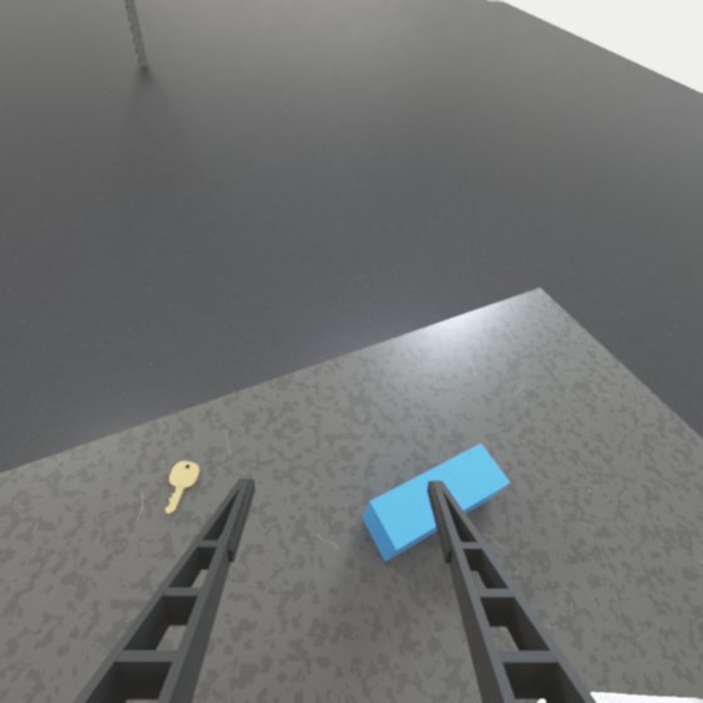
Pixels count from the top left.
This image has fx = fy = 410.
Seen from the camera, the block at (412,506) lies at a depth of 29.9 centimeters.
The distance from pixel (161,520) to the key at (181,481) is 3.0 centimeters.
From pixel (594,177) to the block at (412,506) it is 248.2 centimeters.
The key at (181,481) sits 32.2 centimeters from the camera.
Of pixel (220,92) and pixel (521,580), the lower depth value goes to pixel (521,580).
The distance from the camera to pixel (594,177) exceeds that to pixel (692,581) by 184.1 centimeters.
